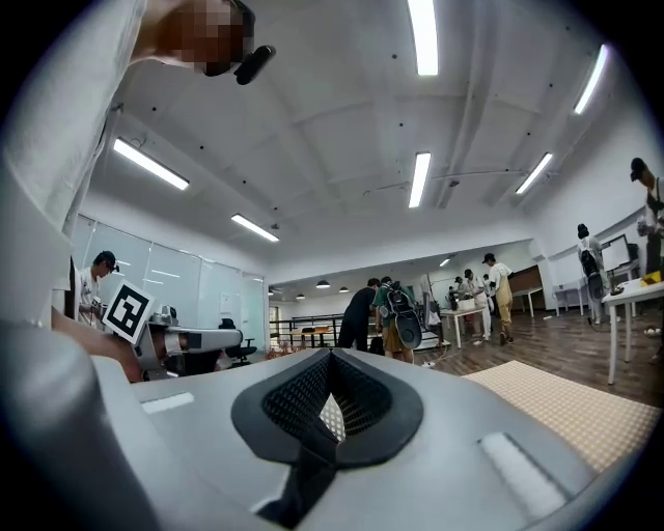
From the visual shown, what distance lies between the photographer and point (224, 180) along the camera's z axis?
92.95 inches

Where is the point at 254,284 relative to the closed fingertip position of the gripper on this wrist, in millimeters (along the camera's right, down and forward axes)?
(-2095, 432, 3874)

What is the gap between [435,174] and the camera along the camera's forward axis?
260.8 cm

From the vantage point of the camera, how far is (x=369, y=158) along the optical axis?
2.398m

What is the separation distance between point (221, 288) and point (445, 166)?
17.250ft

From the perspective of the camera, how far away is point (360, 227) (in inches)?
158.19

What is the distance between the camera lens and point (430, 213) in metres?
3.471

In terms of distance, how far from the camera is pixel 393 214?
3797mm

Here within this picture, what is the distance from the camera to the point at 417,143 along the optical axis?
201.7 centimetres

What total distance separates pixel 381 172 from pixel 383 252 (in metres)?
1.801

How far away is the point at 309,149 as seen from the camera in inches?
86.22

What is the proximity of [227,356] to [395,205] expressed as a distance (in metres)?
5.081

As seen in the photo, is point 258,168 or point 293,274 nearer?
point 258,168

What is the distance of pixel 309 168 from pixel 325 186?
0.542m

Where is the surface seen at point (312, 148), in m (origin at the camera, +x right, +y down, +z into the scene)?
(-0.315, -1.916, 2.180)

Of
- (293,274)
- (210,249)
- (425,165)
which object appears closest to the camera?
(425,165)

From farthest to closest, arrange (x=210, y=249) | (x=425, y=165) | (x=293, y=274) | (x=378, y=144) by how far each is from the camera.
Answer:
(x=293, y=274) > (x=210, y=249) > (x=378, y=144) > (x=425, y=165)

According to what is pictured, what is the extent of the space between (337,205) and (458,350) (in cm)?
403.4

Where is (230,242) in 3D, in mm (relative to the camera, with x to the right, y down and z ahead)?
(-2510, -612, 3464)

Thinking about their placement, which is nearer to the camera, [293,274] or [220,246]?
[220,246]

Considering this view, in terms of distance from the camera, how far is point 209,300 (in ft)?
8.641

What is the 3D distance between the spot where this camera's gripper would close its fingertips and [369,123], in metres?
2.780

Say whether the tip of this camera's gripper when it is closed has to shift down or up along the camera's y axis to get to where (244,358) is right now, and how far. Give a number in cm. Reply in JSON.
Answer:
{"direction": "down", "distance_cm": 178.6}

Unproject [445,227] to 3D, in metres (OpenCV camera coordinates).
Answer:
(2.757, -0.955, 3.271)

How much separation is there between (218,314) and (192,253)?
4.422 feet

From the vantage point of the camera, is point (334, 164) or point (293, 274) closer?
point (334, 164)

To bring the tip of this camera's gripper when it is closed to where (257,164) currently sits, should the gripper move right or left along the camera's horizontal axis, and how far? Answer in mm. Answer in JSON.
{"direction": "left", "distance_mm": 1286}
